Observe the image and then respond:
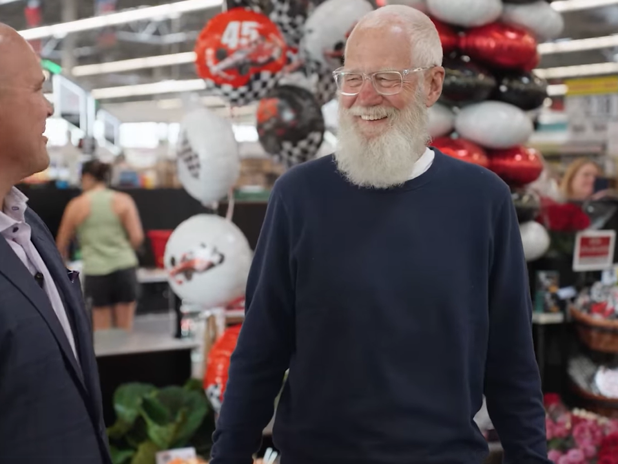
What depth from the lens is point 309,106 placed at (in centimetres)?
334

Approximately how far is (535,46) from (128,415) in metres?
2.35

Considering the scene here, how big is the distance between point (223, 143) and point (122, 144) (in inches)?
655

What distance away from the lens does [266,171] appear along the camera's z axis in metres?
15.3

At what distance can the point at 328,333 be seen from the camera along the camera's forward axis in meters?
1.58

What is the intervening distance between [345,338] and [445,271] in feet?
0.77

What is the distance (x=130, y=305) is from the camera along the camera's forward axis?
5628mm

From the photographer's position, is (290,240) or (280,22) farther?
(280,22)

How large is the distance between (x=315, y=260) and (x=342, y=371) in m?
0.23

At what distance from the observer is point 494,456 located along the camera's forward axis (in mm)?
3082

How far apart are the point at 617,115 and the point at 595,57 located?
8471 mm

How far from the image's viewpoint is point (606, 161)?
11154 millimetres

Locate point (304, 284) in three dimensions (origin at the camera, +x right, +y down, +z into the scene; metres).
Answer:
(-0.01, 0.11, 1.60)

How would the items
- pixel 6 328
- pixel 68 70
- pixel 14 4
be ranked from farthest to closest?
pixel 68 70 > pixel 14 4 > pixel 6 328

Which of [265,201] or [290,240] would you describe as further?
[265,201]

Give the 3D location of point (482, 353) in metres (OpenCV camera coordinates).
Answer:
(0.35, 0.25, 1.62)

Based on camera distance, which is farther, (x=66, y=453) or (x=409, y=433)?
(x=409, y=433)

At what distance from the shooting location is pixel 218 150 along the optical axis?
3.27 m

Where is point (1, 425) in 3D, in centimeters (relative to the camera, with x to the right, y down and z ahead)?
(-43, 27, 111)

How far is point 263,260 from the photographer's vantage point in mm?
1686

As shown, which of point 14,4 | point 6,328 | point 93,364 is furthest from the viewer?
point 14,4

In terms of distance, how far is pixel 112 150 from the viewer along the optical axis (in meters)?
15.3

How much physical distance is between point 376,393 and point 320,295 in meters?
0.22
